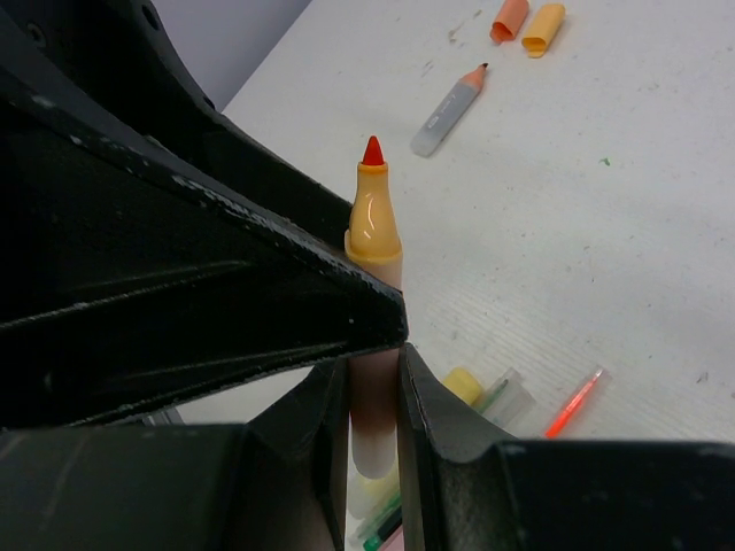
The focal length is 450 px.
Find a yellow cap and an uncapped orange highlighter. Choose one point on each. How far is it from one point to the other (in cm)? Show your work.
Yellow cap: pixel (543, 28), depth ≈ 37.8 cm
Uncapped orange highlighter: pixel (373, 235), depth ≈ 10.4 cm
Offset in the image plane ≈ 24.9 cm
Depth offset = 37.8 - 10.4 = 27.4 cm
Distance = √(offset in the image plane² + depth offset²) = √(24.9² + 27.4²) = 37.0 cm
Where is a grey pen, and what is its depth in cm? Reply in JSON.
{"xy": [448, 109], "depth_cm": 39.8}
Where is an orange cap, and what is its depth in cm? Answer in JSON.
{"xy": [509, 17], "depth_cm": 40.3}
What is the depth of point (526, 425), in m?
0.270
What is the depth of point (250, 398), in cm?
38.6
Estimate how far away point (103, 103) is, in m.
0.130
